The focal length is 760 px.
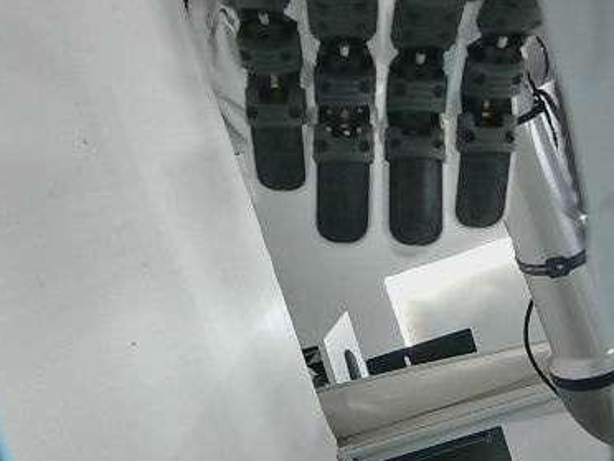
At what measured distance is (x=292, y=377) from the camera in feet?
3.93

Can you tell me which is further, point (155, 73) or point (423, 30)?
point (155, 73)

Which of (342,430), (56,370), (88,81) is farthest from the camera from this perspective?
(342,430)

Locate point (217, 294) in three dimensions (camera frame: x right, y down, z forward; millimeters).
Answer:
(-107, 76, 922)

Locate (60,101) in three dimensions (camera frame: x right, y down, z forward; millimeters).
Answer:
(-205, -108, 639)

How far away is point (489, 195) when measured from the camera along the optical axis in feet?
0.75

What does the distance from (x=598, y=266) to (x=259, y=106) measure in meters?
0.14

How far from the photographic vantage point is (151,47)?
38.27 inches

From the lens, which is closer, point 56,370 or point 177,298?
point 56,370

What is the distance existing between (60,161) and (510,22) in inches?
19.47

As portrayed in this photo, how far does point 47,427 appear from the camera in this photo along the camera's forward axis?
0.48 meters

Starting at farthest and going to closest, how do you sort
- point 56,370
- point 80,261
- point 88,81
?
point 88,81, point 80,261, point 56,370

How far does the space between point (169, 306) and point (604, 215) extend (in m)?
0.69

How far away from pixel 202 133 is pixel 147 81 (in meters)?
0.21

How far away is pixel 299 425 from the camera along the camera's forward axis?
1.13 metres

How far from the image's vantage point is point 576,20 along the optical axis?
7.6 centimetres

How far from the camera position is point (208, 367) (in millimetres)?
812

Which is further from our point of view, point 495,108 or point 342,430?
point 342,430

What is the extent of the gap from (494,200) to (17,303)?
0.36m

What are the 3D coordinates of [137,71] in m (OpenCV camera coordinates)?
(-0.195, -0.183, 0.877)

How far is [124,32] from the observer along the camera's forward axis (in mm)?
871

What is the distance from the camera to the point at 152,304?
2.320 feet

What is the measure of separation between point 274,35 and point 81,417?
1.344 ft
